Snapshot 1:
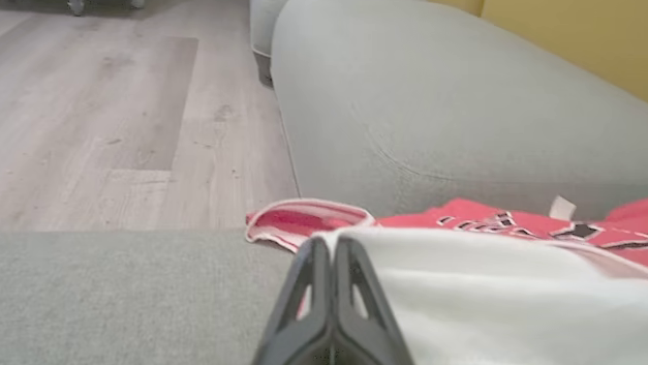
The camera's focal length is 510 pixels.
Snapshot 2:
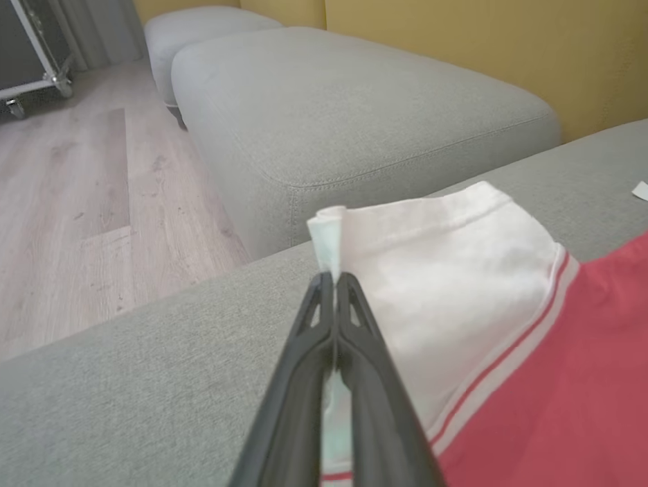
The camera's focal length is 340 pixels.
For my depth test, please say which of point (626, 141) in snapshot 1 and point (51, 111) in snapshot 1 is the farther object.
point (51, 111) in snapshot 1
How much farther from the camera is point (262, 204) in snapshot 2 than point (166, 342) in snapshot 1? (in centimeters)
24.2 cm
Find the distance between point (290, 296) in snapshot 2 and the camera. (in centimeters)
roughly 24.1 cm
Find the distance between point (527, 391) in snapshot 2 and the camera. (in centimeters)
roughly 15.6 cm
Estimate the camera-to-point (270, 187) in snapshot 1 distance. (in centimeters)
roughly 113.6 cm
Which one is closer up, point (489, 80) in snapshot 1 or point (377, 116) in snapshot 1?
point (377, 116) in snapshot 1
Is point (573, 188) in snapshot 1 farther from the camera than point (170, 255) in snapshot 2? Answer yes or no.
no
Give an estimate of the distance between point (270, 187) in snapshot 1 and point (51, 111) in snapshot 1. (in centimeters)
roughly 66.6 cm
